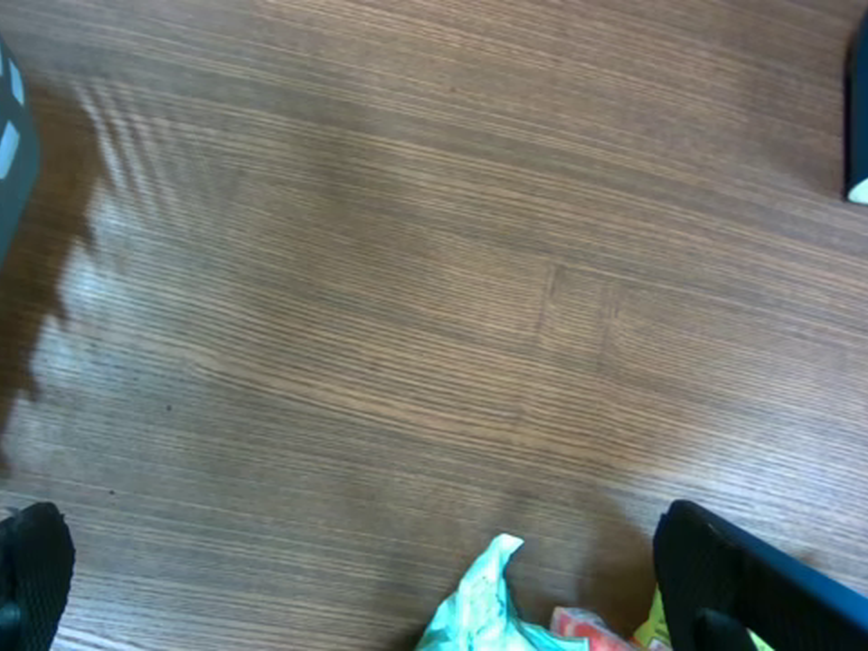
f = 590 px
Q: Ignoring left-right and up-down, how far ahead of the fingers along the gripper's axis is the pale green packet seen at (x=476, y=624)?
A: ~3.7 in
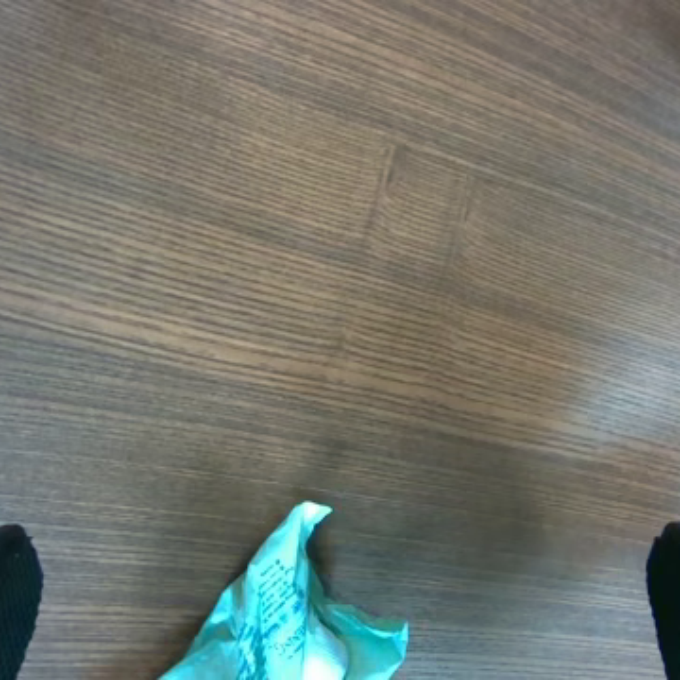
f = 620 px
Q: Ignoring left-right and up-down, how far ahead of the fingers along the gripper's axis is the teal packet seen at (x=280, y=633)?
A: ~2.3 in
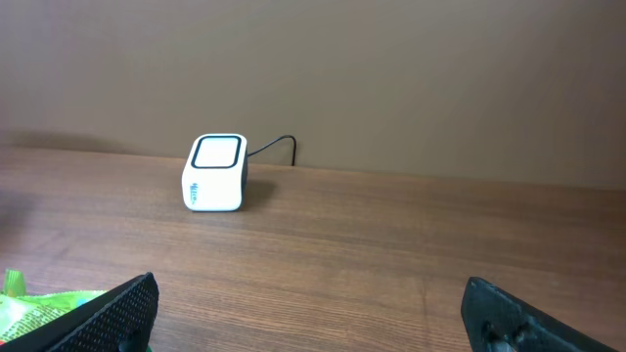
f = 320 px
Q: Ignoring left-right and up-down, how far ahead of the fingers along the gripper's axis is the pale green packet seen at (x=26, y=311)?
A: ~4.7 in
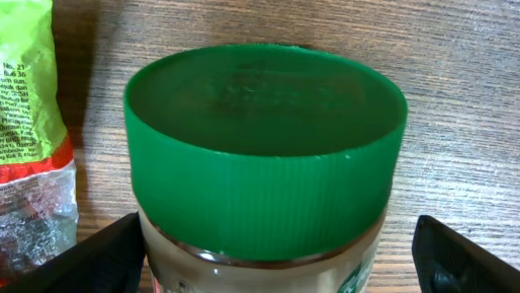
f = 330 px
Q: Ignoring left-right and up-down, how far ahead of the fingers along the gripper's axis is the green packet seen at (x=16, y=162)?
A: ~0.6 in
